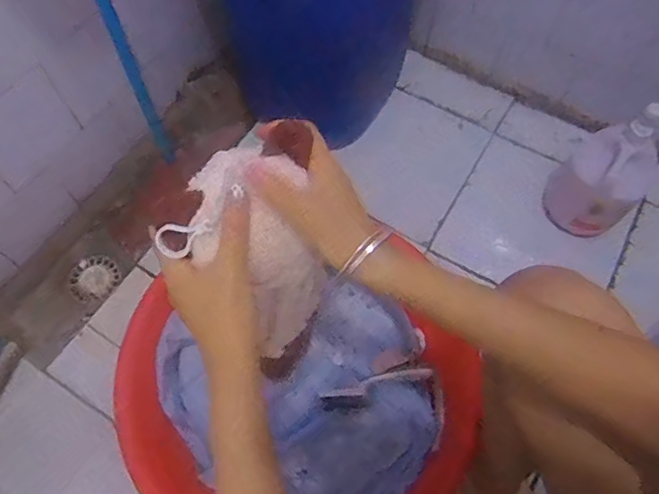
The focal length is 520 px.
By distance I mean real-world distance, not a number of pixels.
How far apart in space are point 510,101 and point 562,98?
121 mm

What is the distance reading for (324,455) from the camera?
29.11 inches

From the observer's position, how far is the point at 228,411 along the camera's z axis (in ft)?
1.09

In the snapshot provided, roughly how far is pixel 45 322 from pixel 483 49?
103.3 centimetres

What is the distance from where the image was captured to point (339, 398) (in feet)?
2.56

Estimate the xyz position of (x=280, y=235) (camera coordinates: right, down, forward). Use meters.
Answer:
(-0.036, -0.008, 0.378)

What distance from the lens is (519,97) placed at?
45.74 inches

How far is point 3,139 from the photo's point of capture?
0.77 m

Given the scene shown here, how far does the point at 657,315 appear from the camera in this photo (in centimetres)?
97.6

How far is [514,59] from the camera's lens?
1.09 metres

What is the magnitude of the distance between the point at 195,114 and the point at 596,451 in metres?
0.92

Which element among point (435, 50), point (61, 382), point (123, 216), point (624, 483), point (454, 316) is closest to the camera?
point (454, 316)

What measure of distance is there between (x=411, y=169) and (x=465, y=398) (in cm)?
49.6

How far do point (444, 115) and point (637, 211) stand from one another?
411 mm

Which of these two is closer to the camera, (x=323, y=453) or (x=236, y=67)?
(x=323, y=453)

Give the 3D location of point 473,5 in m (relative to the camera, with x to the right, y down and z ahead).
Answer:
(0.285, -0.479, 1.026)

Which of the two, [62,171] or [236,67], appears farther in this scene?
[236,67]

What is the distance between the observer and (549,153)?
107.6 cm

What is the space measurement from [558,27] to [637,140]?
273 mm

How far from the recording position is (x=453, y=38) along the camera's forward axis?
110.3 centimetres

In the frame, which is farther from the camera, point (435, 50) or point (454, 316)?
point (435, 50)

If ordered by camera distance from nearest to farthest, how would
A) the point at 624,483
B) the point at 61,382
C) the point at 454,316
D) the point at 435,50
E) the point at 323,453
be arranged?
the point at 454,316, the point at 624,483, the point at 323,453, the point at 61,382, the point at 435,50

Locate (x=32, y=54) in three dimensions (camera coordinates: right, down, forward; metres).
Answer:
(-0.438, -0.285, 0.749)
